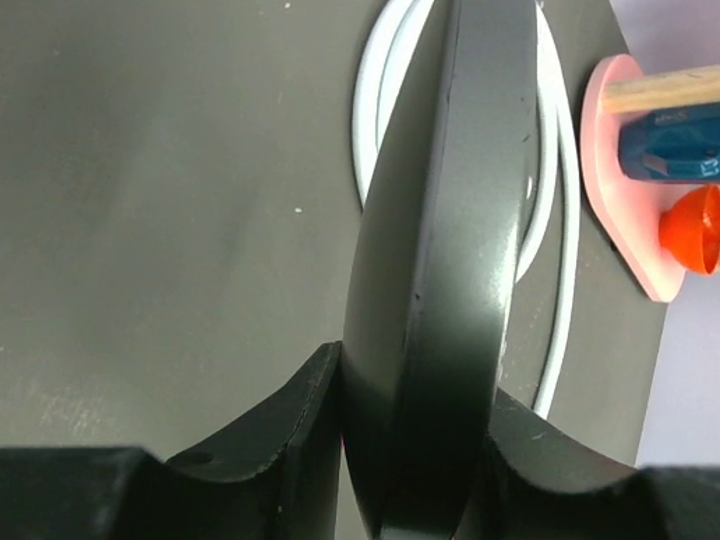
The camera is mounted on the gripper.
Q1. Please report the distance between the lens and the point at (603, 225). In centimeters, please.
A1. 57.8cm

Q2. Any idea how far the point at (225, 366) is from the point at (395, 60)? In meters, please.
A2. 0.199m

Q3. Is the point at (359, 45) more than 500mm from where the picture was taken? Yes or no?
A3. No

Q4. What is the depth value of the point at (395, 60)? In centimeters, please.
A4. 32.3cm

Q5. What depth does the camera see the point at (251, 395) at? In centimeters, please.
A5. 28.7cm

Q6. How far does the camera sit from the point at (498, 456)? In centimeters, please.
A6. 7.2cm

